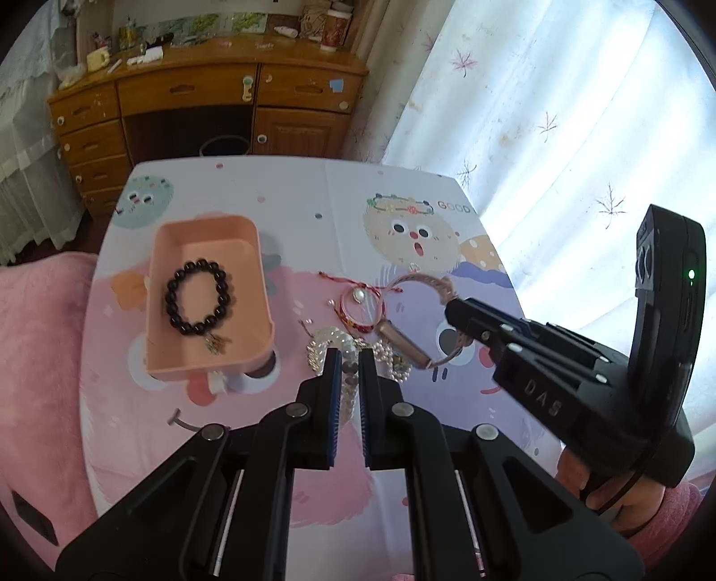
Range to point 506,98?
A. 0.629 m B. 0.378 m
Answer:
B
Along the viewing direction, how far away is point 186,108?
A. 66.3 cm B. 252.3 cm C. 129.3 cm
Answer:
A
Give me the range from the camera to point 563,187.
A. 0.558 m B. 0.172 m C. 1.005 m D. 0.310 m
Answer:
D
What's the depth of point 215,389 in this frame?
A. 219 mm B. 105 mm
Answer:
A
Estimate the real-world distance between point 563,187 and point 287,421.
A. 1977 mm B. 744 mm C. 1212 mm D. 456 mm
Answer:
D
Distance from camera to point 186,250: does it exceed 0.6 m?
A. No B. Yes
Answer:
A
